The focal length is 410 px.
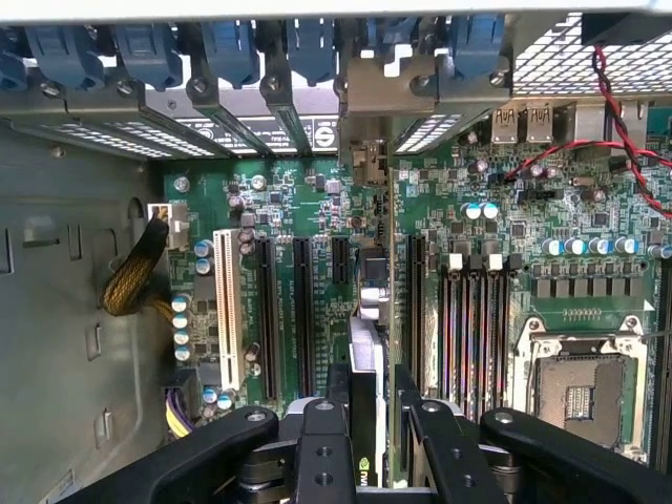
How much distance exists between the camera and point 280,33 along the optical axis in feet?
0.351

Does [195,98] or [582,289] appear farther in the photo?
[582,289]

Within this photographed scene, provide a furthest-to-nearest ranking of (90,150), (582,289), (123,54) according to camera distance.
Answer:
(582,289) > (90,150) > (123,54)

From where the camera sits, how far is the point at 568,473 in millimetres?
83

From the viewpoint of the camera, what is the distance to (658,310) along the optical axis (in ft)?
0.756

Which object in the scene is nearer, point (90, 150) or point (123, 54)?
point (123, 54)

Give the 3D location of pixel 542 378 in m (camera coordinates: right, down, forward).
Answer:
(0.117, 0.069, 0.233)

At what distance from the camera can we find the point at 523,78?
15.7cm

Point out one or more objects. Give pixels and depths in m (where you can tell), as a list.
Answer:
- motherboard [547, 210]: 0.225 m
- gpu [369, 347]

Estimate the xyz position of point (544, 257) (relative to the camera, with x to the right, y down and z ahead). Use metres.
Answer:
(0.116, 0.001, 0.227)

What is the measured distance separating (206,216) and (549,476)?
0.632ft

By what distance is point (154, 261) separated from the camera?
0.166 meters

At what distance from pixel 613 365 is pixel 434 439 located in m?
0.199

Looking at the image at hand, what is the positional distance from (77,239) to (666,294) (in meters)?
0.293

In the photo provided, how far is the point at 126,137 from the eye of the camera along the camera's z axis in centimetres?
14.6

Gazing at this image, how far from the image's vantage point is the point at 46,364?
0.468 ft

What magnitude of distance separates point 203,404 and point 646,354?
0.832 ft

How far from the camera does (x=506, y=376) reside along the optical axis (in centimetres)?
23.2
